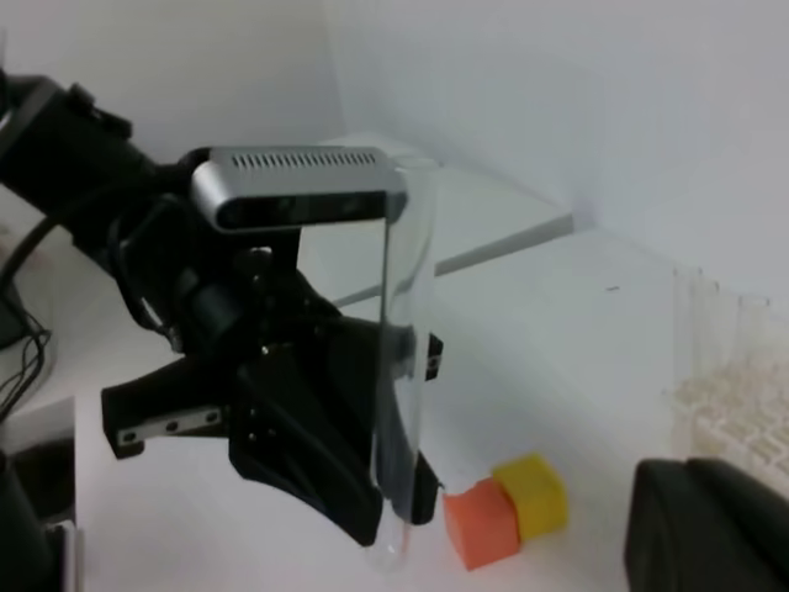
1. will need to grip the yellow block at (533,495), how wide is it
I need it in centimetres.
3.4
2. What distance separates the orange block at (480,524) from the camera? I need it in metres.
0.458
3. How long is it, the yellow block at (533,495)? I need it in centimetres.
5.1
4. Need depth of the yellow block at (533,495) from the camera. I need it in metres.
0.466
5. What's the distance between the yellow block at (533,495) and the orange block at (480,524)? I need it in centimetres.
3.8
